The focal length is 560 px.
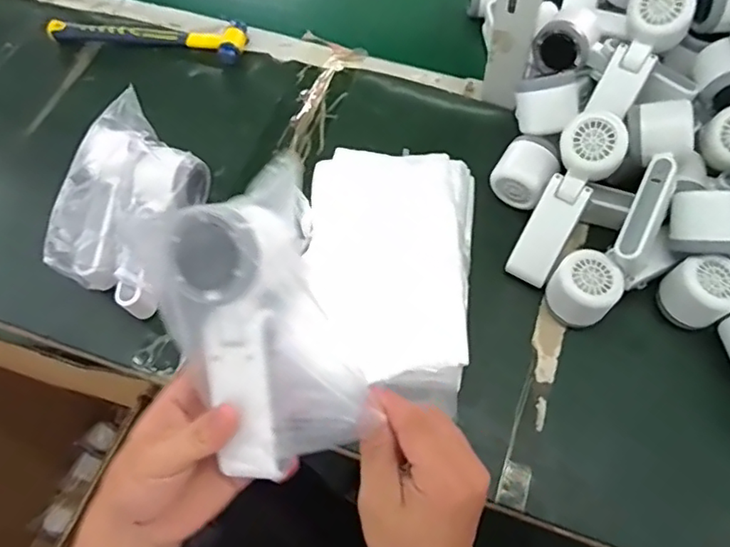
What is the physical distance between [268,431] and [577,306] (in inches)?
11.27

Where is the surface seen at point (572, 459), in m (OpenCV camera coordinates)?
(0.175, 0.157, 0.465)

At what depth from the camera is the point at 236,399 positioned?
343mm

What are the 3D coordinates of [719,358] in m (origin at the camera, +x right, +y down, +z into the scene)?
(0.320, 0.076, 0.488)

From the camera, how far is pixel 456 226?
1.706 ft

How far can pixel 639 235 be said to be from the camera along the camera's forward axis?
469 millimetres

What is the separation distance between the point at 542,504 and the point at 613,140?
1.040 ft

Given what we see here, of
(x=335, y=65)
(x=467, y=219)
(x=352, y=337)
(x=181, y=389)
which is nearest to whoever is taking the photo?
(x=181, y=389)

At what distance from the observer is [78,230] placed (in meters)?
0.529

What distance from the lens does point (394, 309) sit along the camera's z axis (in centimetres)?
49.6

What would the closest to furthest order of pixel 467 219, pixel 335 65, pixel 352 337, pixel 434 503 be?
pixel 434 503
pixel 352 337
pixel 467 219
pixel 335 65

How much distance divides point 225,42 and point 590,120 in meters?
0.444

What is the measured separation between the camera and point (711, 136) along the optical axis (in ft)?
1.686

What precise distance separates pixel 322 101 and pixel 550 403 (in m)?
0.409

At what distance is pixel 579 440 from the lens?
473 mm

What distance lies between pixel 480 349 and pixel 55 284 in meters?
0.425

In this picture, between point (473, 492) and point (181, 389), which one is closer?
point (473, 492)

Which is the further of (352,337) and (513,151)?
(513,151)

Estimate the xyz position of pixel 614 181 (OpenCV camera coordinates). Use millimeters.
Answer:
(253, -93, 554)

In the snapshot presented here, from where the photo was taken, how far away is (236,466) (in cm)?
34.9

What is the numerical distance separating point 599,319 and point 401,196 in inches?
8.36

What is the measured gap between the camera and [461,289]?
1.637 feet

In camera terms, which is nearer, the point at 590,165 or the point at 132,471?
the point at 132,471
